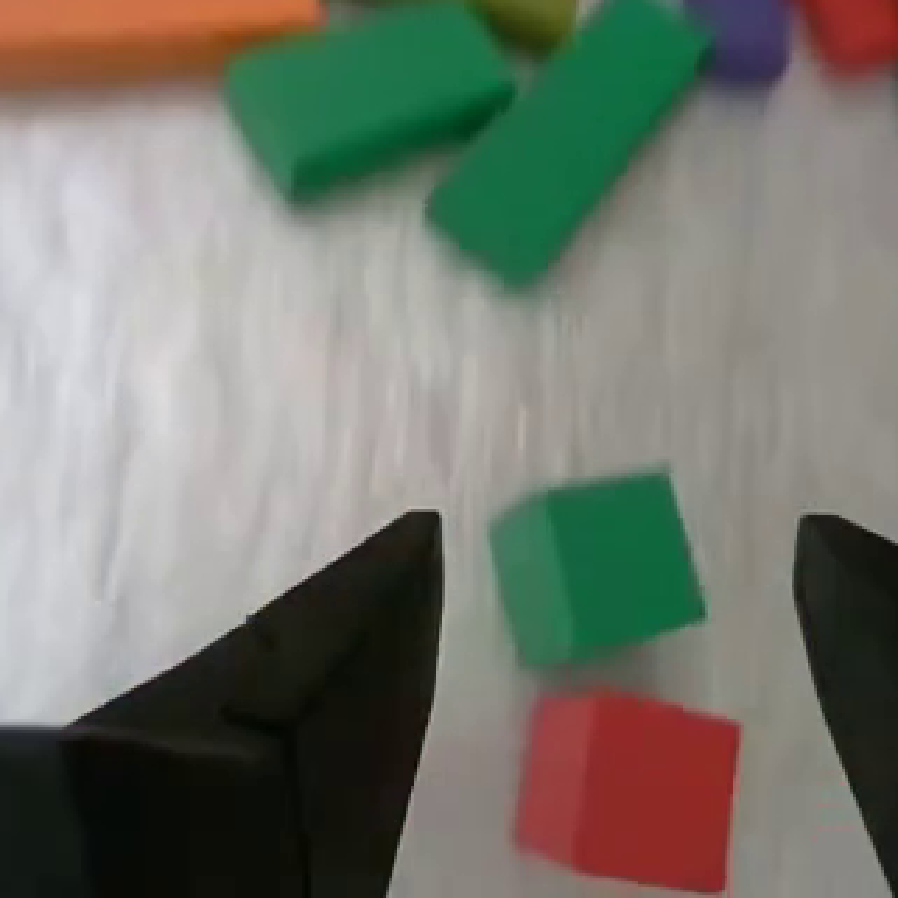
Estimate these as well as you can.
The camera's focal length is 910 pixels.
1. Compared to 60mm, is the green cube at (594, 563) wider? Answer in JSON.
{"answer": false}
2. Looking at this photo, what's the depth of the red cube at (630, 784), in mm? A rough figure will do. Answer in JSON.
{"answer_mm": 154}
